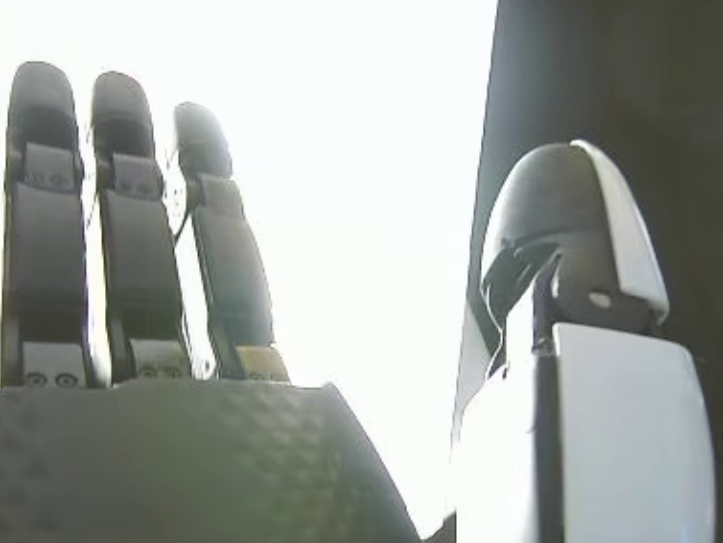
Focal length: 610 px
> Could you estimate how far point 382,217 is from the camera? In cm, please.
54.3
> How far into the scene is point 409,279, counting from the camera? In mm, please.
583
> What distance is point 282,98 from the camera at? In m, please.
0.454
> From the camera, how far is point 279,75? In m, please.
0.447
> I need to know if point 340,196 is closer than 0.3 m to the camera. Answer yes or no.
No.
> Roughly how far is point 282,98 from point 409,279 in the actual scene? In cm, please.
21.0
